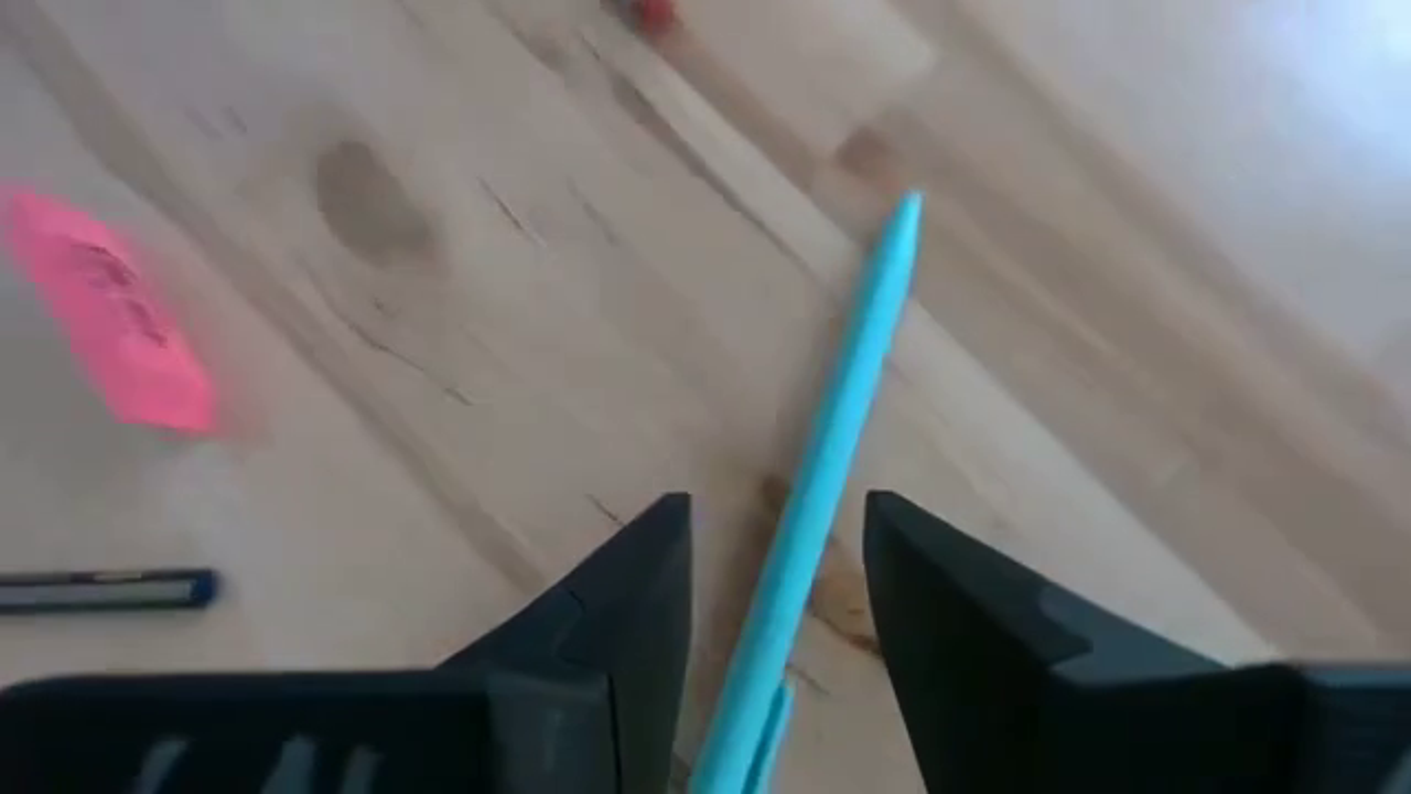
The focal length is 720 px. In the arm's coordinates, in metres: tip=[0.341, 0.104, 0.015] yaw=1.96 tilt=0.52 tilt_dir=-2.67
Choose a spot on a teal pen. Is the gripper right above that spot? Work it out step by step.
Teal pen: pixel (821, 466)
Spot straight below the gripper: (782, 521)
Offset right in the picture ≈ 0.007 m
Offset up in the picture ≈ 0.010 m
Picture right, in the arm's axes = (cos(yaw), sin(yaw)) = (cos(1.96), sin(1.96)) = (-0.379, 0.925)
Picture up, in the arm's axes = (-sin(yaw), cos(yaw)) = (-0.925, -0.379)
Move = offset right × picture right + offset up × picture up = 0.007 × (-0.379, 0.925) + 0.010 × (-0.925, -0.379) = (-0.012, 0.003) m
Target = tip + move = (0.341, 0.104) + (-0.012, 0.003) = (0.329, 0.107) m
Length of the move = √((-0.012)² + 0.003²) = 0.012 m
Lined up (within 0.02 m)? 0.012 < 0.02, so yes
